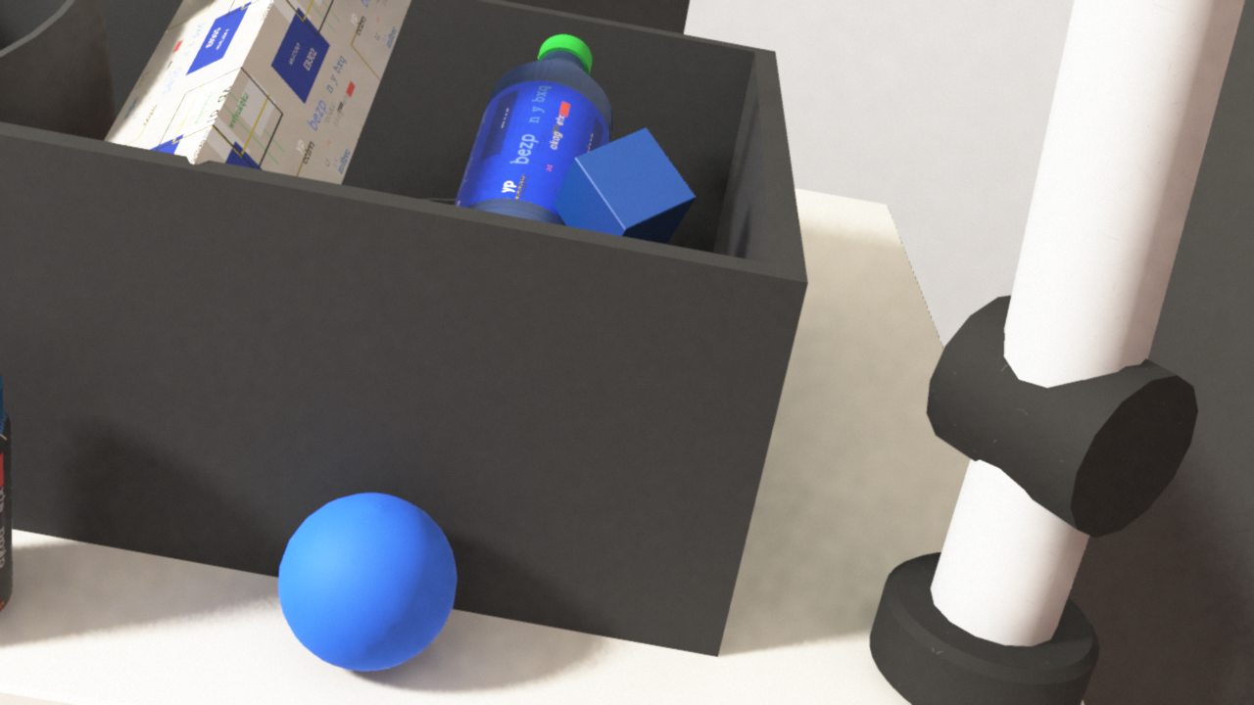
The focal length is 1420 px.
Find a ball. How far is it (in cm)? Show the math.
Location: (367, 582)
Endpoints: (278, 581), (456, 581)
Apparent span = 456 - 278 = 178 px
Real span ~ 6.5 cm
Distance = focal length * real span / apparent span = 1420 * 6.5 / 178 = 51.9 cm
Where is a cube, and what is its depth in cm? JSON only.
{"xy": [625, 191], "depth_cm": 62.3}
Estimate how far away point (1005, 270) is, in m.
3.138
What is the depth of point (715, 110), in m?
0.890
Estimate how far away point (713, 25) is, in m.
3.404
